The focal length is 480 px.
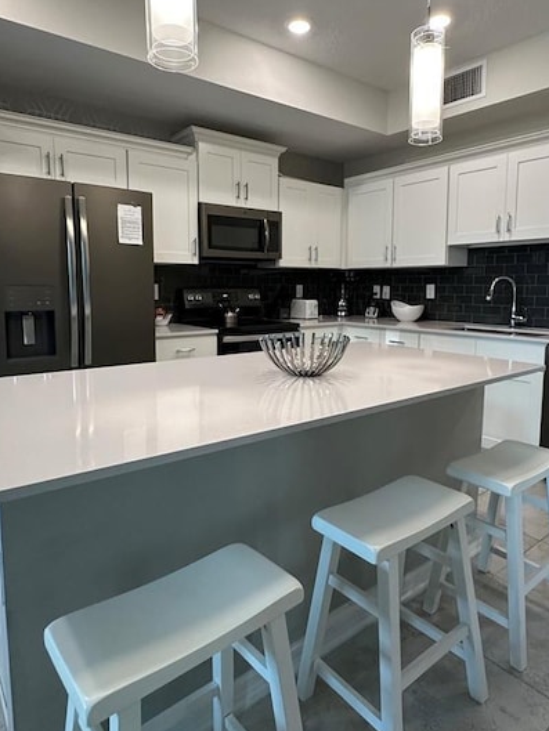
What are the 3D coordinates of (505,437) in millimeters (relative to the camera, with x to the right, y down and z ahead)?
(1567, 472, 3221)

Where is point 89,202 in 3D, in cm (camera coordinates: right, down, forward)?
(-107, -95, 271)

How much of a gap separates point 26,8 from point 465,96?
2646 millimetres

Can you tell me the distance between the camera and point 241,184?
3.68 meters

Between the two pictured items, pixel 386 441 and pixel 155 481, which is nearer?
pixel 155 481

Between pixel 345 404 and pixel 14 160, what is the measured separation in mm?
2643

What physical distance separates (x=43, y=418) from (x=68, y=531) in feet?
0.86

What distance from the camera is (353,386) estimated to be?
1.50 metres

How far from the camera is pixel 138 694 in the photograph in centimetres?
79

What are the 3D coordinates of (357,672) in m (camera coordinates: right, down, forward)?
(0.27, 0.99, 1.61)

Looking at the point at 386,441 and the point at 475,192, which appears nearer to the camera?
the point at 386,441

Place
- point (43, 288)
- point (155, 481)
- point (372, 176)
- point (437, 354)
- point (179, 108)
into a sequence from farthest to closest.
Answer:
point (372, 176), point (179, 108), point (43, 288), point (437, 354), point (155, 481)

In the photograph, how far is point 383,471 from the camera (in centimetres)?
176

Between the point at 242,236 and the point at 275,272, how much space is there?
2.66ft

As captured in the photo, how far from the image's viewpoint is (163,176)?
331 cm

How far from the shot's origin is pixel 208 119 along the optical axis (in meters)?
3.47

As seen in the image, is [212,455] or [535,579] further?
[535,579]

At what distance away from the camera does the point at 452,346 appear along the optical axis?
3449 mm

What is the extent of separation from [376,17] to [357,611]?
300 centimetres

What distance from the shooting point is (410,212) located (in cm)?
391

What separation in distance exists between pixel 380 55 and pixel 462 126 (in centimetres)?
99

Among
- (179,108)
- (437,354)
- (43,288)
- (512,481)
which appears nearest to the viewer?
(512,481)

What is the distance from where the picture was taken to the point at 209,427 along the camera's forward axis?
42.2 inches
